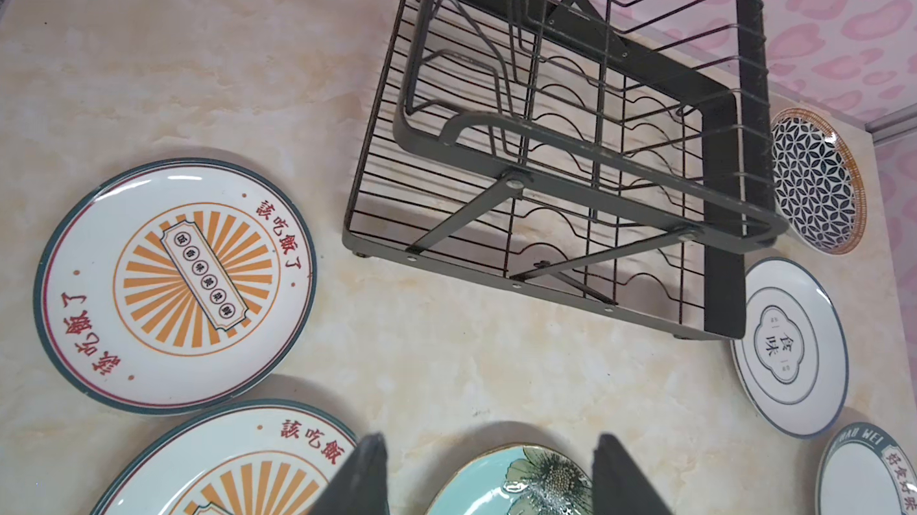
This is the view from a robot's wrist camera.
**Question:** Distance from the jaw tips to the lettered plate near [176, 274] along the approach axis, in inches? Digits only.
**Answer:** 8.5

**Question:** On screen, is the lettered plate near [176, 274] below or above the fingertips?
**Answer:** above

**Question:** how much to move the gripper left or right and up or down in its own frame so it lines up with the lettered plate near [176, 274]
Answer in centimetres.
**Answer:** 24.0 left; 10.5 down

